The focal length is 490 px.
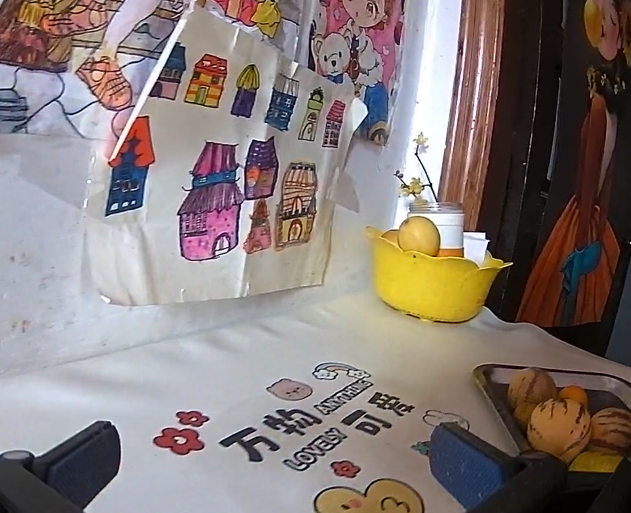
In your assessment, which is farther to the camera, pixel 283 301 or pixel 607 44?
pixel 607 44

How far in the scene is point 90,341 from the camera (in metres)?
0.362

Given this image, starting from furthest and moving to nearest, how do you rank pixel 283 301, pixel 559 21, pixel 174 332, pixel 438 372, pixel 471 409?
pixel 559 21, pixel 283 301, pixel 438 372, pixel 174 332, pixel 471 409

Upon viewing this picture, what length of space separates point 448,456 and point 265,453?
0.192 m

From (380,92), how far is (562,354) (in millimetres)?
458

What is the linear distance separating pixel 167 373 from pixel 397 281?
1.206ft

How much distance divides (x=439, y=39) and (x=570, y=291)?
2.554 feet

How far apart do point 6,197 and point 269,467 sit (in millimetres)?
248

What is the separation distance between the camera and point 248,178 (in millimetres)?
475

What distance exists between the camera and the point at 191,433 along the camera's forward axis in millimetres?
289

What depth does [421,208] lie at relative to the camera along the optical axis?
660 millimetres

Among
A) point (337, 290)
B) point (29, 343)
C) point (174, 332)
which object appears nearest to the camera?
point (29, 343)

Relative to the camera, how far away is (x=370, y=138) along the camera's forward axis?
0.694m

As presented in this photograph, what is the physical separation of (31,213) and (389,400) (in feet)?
1.051

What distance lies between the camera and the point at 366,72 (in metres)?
0.644

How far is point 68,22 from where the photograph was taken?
0.924 feet

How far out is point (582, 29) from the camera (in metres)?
0.993

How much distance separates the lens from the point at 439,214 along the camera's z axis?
0.643m

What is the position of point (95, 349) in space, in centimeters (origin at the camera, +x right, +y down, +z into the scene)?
(-18.2, 7.4, 36.7)

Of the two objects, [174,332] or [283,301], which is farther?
[283,301]

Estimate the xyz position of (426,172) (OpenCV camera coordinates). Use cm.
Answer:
(17.4, -13.4, 74.6)

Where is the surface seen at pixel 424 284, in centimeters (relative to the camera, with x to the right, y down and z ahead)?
(14.3, 3.5, 62.4)

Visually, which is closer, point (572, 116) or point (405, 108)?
point (405, 108)
